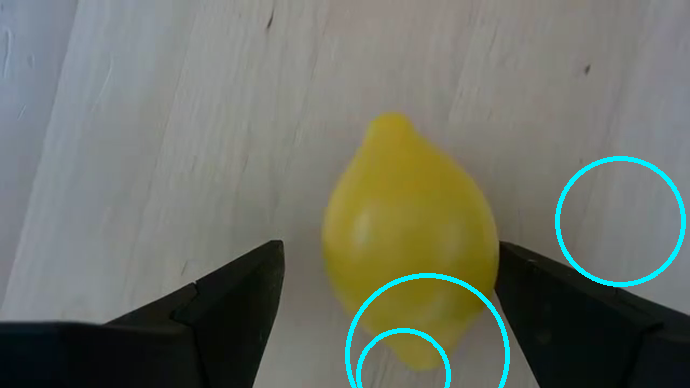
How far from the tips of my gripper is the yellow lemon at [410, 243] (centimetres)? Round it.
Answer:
3 centimetres
